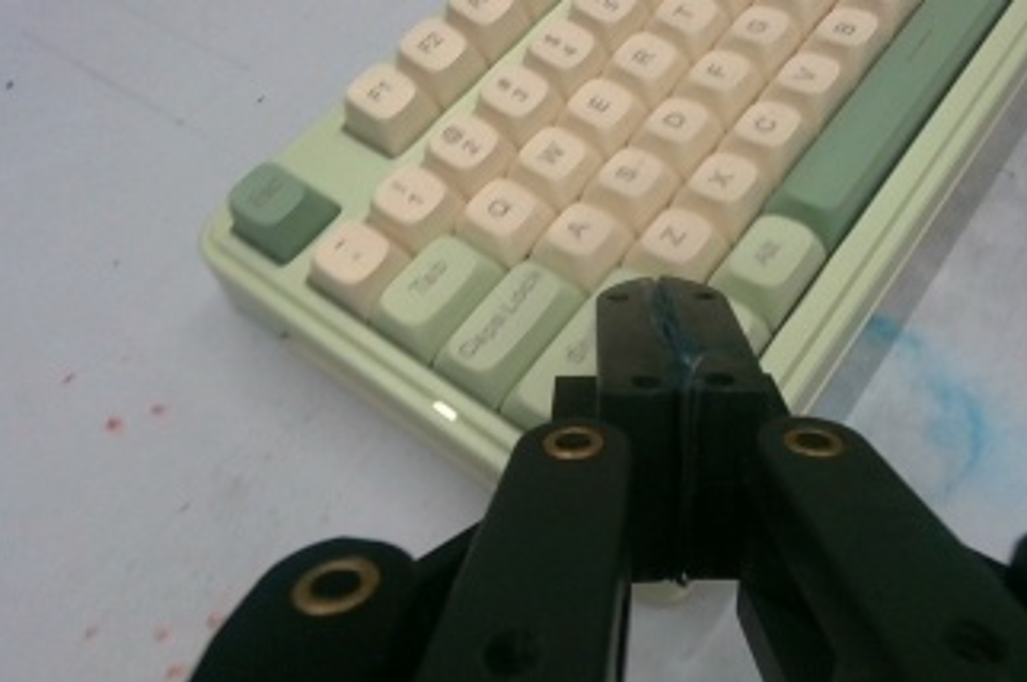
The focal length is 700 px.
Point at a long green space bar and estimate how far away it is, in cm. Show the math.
Pixel: (824, 195)
Endpoints: (859, 86), (917, 130)
Span in pixels = sqrt((917 - 859)^2 + (130 - 86)^2) = 73 px
True span: about 1.7 cm
Depth = focal length * true span / span in pixels = 700 * 1.7 / 73 = 16.3 cm
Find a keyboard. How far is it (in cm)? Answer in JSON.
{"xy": [578, 145], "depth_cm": 16.2}
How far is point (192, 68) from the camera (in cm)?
24.5
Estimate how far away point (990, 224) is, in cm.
17.5
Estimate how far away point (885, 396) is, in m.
0.158
